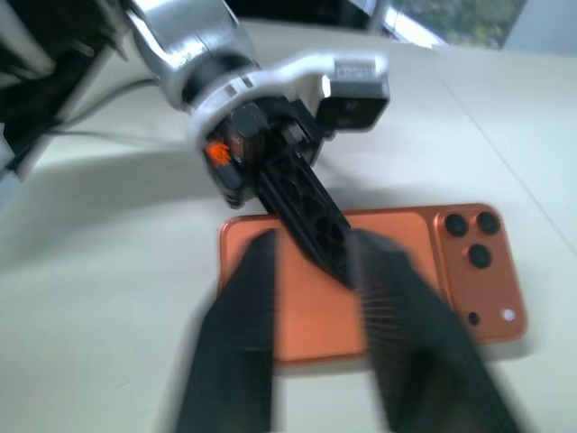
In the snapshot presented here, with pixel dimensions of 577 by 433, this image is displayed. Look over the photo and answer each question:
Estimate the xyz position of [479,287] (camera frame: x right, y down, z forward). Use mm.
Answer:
(111, 40, 200)

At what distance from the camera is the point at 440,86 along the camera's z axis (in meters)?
0.438

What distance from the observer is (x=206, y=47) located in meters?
0.189

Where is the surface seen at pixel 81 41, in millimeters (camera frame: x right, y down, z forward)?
(-114, -99, 199)

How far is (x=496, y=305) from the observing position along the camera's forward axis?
20.0 cm

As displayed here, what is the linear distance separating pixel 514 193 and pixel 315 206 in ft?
0.751

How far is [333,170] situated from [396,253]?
0.225m

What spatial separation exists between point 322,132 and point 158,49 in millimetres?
98

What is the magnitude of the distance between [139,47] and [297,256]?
5.87 inches

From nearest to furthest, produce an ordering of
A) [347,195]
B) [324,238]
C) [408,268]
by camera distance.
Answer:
[408,268] < [324,238] < [347,195]

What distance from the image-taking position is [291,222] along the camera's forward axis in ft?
0.566

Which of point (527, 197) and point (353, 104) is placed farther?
point (527, 197)

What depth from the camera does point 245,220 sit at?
187 millimetres

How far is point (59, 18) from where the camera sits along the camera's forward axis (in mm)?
183

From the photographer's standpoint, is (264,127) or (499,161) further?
(499,161)

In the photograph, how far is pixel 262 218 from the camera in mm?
189

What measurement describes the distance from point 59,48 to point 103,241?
114mm

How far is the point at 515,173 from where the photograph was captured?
1.069 ft

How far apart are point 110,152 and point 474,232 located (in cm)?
27.2

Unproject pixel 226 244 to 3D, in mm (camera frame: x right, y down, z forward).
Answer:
(-29, 14, 182)

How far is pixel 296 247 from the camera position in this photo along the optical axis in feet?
0.605

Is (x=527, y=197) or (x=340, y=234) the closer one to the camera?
(x=340, y=234)

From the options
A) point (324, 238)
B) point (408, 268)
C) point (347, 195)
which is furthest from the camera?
point (347, 195)
